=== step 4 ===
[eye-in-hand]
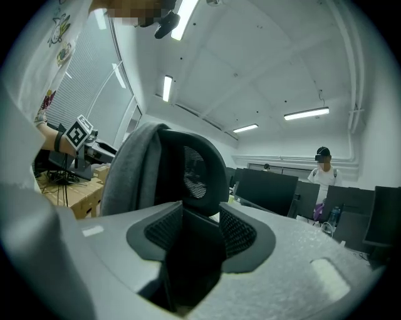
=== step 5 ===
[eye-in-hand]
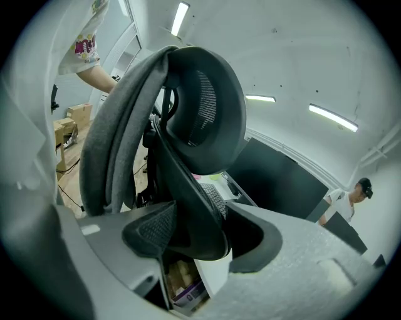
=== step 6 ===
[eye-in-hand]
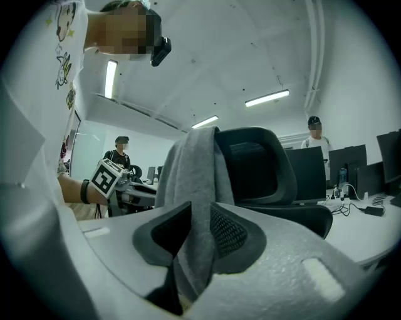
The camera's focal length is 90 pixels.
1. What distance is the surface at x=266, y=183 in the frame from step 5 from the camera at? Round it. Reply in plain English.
About 0.4 m.
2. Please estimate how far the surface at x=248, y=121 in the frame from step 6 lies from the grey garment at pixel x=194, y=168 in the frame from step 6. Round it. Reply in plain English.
Around 3.7 m.
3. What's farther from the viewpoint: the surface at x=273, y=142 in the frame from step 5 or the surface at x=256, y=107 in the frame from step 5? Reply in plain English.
My answer is the surface at x=256, y=107 in the frame from step 5.
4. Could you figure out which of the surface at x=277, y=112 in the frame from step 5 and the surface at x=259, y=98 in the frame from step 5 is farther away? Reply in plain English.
The surface at x=277, y=112 in the frame from step 5, by depth.
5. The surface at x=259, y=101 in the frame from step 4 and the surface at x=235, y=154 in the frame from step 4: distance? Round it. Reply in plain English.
About 2.7 m, straight-line.
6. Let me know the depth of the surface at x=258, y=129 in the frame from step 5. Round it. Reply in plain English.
Approximately 3.2 m.
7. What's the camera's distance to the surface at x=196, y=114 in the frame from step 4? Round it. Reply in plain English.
The depth is 4.0 m.
